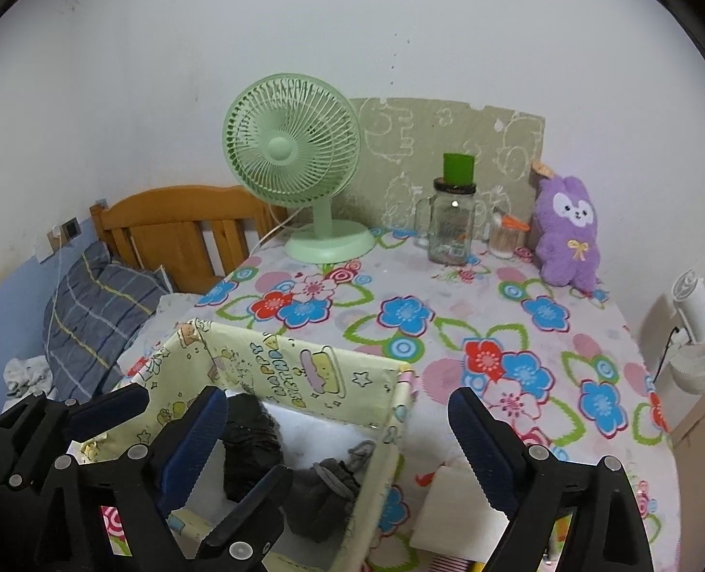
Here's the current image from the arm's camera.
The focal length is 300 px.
Based on this photo, what's the distance between the spot at pixel [510, 217] and the spot at pixel [396, 155]?
a. 25 cm b. 83 cm c. 38 cm d. 56 cm
a
Between the spot at pixel [510, 217] and the spot at pixel [397, 341], which is at greater depth?
a. the spot at pixel [510, 217] b. the spot at pixel [397, 341]
a
Find the distance between the spot at pixel [289, 233] and the camera.
a. 97 cm b. 43 cm c. 65 cm d. 28 cm
c
Which is farther from the spot the photo was taken from, the spot at pixel [409, 451] or the spot at pixel [348, 492]?
a. the spot at pixel [348, 492] b. the spot at pixel [409, 451]
b
Please determine how far apart the spot at pixel [302, 431] and the spot at pixel [348, 492] are.
a. 3 cm b. 9 cm c. 5 cm d. 1 cm
b
Depth to the spot at pixel [302, 431], please.
a. 6 cm b. 24 cm c. 12 cm
b
How much distance separates the camera from the spot at pixel [396, 155]?
a. 108 cm b. 56 cm
b
